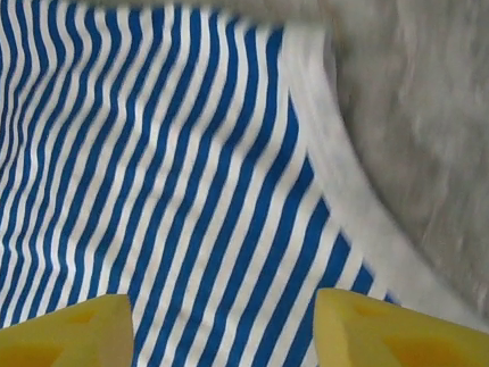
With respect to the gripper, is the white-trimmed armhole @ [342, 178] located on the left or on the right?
right
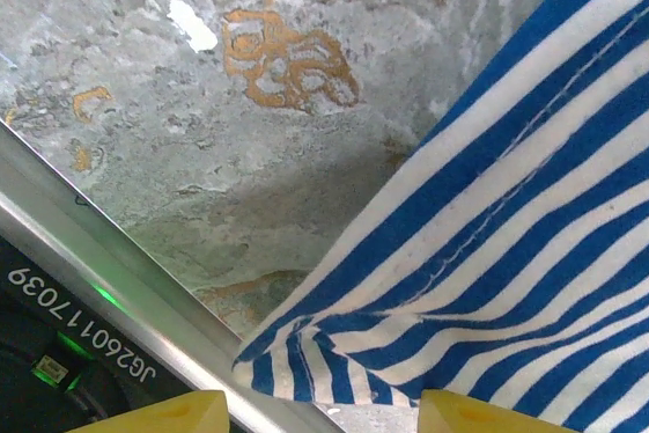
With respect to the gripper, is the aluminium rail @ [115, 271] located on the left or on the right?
left
